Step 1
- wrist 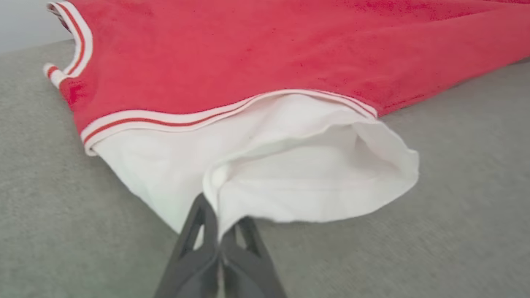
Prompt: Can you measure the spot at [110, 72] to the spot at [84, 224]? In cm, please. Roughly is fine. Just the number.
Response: 10

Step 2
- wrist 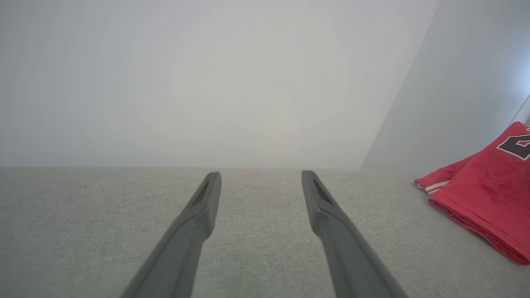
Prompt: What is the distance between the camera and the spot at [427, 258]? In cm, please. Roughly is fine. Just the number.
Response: 21

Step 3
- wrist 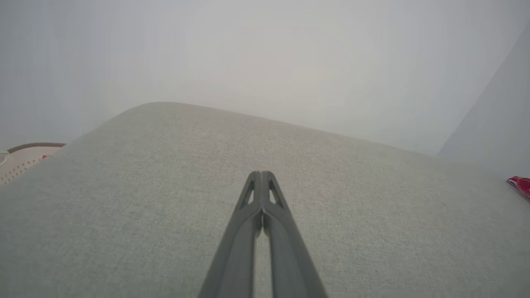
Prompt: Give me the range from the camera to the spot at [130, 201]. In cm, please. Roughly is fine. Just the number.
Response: 22

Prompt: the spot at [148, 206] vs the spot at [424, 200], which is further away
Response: spot at [424, 200]

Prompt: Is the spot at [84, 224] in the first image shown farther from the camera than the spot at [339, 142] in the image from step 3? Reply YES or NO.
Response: NO

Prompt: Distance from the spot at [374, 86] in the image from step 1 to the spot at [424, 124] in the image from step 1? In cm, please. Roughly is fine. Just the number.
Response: 4

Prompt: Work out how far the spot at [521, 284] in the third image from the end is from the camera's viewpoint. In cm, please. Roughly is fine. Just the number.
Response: 17

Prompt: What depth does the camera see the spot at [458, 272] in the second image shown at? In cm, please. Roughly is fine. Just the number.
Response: 20

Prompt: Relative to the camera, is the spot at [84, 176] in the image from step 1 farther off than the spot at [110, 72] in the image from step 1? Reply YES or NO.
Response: NO

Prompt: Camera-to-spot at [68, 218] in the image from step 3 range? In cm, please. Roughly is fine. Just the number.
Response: 19

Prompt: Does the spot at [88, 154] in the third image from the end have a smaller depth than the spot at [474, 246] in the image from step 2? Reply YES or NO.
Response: YES

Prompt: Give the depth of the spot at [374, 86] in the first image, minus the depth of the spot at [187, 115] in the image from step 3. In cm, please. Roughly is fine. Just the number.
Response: -17

